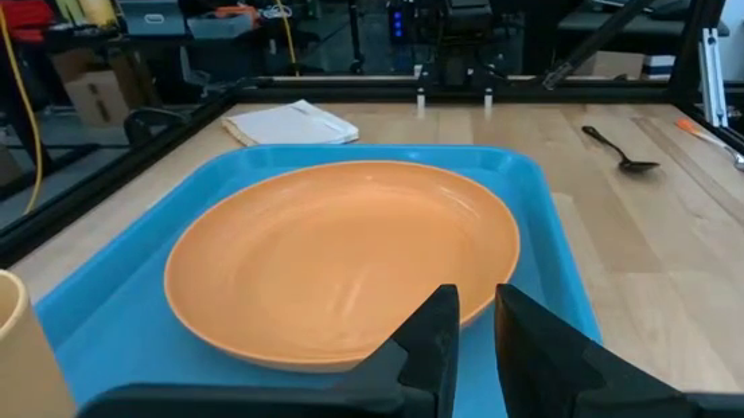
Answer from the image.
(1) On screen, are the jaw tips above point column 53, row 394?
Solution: Yes.
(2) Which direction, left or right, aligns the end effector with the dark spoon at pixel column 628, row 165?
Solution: For the dark spoon at pixel column 628, row 165, it's right.
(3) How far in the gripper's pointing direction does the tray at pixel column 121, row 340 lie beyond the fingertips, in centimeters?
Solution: Roughly 14cm ahead of the tips.
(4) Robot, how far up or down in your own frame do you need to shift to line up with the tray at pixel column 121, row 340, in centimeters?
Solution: Offset is 11cm down.
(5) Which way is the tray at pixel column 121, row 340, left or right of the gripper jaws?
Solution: Pretty sure it's left.
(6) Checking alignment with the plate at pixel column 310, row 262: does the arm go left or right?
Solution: From what I can see, left.
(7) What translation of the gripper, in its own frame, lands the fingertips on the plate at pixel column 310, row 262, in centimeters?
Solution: The TCP reaches the plate at pixel column 310, row 262 after a tool-frame translation of 11cm to the left, 9cm down and 22cm forward.
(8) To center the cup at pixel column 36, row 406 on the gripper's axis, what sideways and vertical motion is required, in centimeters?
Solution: Approximately 16cm to the left and 6cm down.
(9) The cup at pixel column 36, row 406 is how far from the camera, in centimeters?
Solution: It's 16cm away.
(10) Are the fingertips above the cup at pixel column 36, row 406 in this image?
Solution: Yes.
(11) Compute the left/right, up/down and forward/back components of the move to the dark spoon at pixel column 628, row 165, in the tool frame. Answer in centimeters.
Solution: Move the gripper 21cm to the right, 5cm down and 39cm forward.
